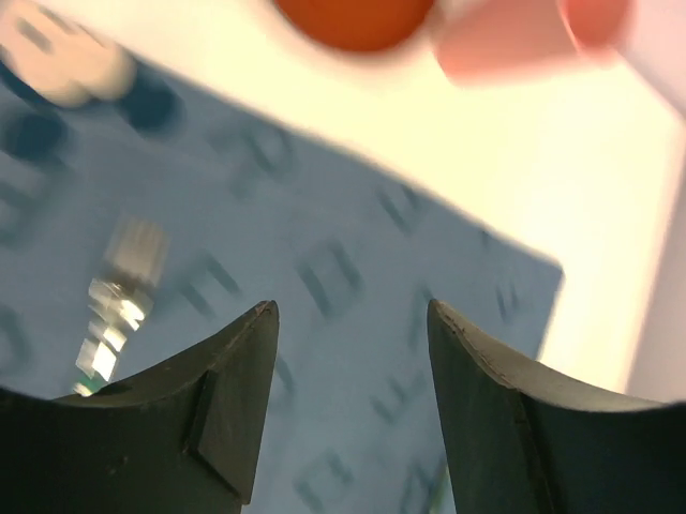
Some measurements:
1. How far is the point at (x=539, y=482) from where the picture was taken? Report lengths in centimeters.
6.3 cm
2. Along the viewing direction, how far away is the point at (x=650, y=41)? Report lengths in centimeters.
50.0 cm
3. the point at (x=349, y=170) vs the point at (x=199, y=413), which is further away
the point at (x=349, y=170)
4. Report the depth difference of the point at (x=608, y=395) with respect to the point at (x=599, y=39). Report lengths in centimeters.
-21.8 cm
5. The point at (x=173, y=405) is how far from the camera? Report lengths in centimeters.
6.5 cm
